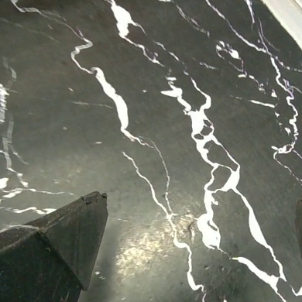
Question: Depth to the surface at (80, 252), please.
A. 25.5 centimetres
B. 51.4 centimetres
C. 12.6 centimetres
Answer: C

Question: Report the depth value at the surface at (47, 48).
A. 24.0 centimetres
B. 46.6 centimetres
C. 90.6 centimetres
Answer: A

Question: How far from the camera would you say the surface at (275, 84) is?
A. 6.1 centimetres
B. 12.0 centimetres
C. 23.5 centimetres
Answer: C

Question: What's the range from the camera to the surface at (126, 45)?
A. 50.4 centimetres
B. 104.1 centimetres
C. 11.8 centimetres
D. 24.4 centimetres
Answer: D

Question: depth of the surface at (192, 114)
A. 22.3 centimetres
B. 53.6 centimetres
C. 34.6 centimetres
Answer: A

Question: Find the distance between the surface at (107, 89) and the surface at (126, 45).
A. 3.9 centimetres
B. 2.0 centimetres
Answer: A

